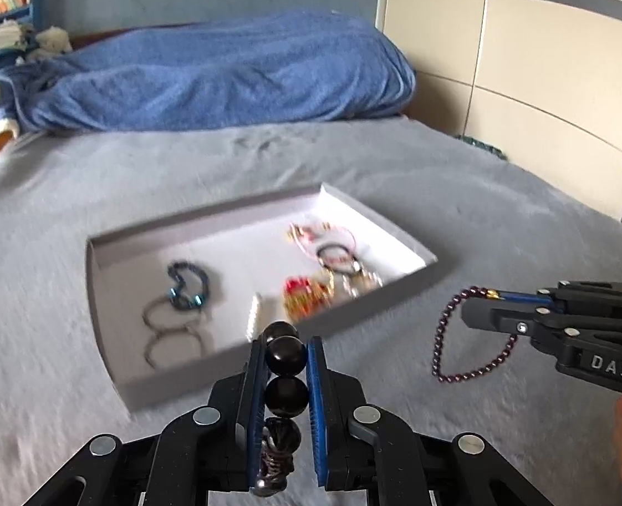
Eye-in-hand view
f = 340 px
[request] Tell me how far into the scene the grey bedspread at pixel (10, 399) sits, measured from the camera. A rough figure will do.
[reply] 16 cm
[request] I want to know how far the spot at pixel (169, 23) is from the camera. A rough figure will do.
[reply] 131 cm
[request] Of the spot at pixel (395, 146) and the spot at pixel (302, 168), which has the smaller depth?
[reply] the spot at pixel (302, 168)
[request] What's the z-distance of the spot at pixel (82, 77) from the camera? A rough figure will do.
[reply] 74 cm
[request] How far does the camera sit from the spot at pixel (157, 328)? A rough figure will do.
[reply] 25 cm
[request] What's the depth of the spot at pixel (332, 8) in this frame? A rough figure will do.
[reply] 165 cm
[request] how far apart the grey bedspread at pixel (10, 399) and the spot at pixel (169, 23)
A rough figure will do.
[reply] 177 cm
